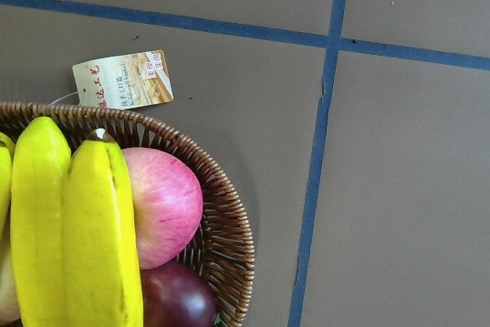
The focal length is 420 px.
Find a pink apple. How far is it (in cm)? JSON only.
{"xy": [162, 205], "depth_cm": 26.7}
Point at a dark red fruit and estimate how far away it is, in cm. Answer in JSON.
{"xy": [175, 305], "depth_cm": 29.3}
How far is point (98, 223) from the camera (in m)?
0.233
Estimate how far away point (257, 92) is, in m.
0.346
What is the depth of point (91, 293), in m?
0.234
